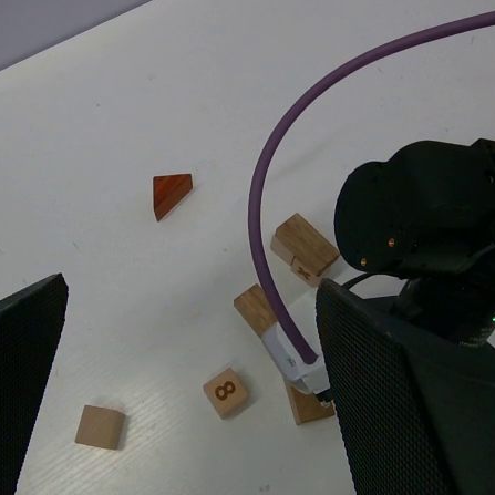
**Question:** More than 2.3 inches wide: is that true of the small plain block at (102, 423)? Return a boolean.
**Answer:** False

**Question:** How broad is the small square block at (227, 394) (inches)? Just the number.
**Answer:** 1.2

